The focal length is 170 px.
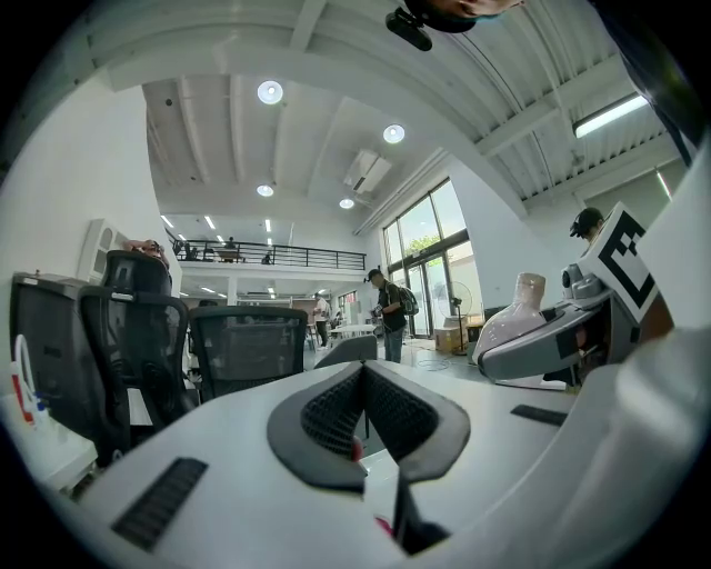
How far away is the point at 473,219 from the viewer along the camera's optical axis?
3129mm

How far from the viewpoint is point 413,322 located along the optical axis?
5.064 m

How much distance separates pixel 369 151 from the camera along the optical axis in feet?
12.377

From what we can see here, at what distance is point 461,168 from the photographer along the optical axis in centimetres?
325.5

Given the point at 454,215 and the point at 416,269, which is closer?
the point at 454,215

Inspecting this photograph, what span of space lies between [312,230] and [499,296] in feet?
19.406

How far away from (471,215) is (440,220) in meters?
1.144

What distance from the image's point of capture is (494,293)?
2.747m

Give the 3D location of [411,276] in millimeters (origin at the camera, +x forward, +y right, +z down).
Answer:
(5263, 1759, -169)

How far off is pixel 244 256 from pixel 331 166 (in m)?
3.986

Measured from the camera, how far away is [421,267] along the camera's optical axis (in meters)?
4.922

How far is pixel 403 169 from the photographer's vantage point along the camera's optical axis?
14.633 ft

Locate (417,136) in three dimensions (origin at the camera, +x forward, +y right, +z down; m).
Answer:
(3.479, 1.590, -3.855)

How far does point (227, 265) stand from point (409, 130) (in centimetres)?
638.4

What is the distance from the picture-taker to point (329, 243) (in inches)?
248.64

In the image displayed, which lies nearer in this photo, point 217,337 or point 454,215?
point 217,337

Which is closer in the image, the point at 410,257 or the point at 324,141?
the point at 324,141
